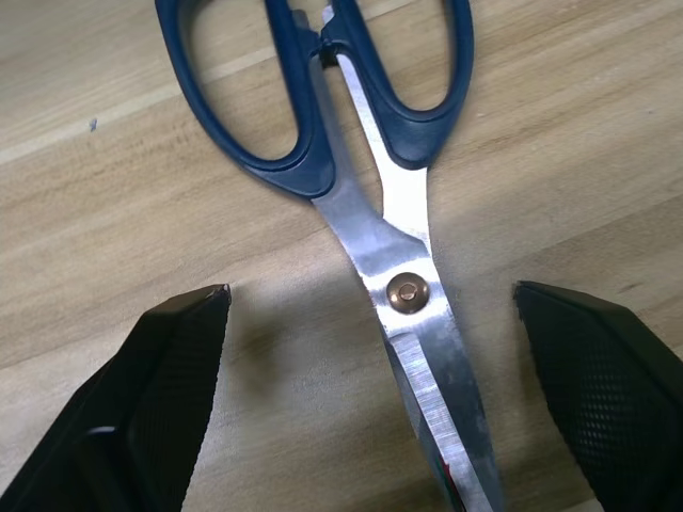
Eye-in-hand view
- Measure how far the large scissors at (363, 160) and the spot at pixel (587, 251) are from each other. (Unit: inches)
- 2.4 in
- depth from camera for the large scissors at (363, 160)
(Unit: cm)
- 11.1 cm
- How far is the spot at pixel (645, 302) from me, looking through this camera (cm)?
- 10.2 cm
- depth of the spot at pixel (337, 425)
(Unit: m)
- 0.103 m
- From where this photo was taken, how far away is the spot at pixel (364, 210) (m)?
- 0.105 m
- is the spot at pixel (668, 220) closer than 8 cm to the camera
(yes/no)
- no
